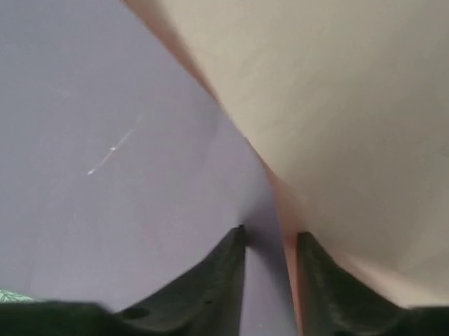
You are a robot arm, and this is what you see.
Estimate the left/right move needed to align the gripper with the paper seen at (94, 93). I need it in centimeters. 5.7 centimeters left
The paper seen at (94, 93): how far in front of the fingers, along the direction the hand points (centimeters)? approximately 2.7 centimeters
